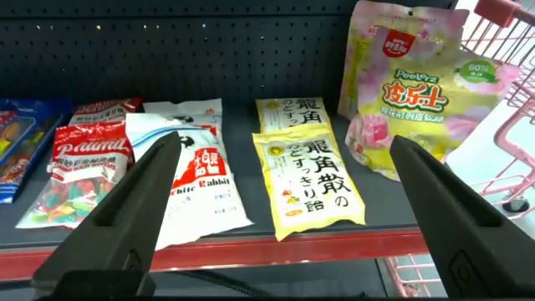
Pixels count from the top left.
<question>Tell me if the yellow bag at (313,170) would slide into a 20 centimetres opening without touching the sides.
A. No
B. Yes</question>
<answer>B</answer>
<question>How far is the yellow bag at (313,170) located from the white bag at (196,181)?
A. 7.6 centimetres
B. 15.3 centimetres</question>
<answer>B</answer>
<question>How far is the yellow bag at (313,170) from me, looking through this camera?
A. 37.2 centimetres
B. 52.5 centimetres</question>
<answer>A</answer>
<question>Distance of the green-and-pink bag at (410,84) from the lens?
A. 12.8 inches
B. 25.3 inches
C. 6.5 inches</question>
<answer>A</answer>
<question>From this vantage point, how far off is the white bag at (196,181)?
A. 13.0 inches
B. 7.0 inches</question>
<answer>A</answer>
